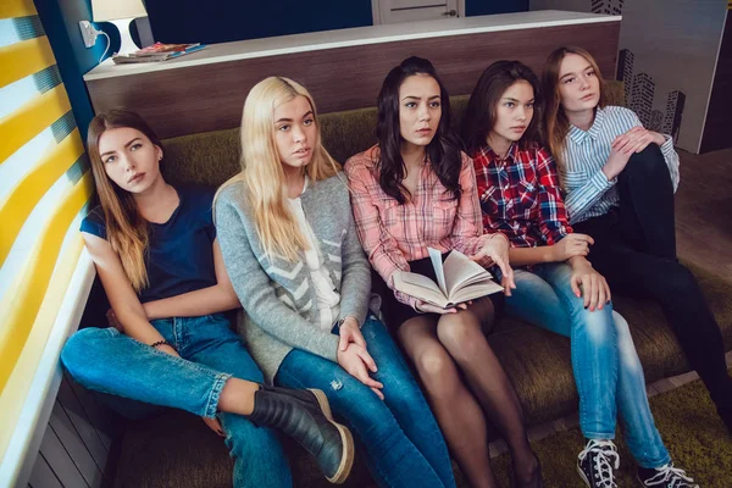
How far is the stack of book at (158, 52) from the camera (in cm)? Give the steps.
Opposite edges: (113, 55), (204, 48)
True size ≈ 34.0 cm
Size in pixels = sqrt((204 - 113)^2 + (55 - 48)^2) = 91 px
Focal length ≈ 500 px
Depth = focal length * true size / size in pixels = 500 * 34.0 / 91 = 186.8 cm
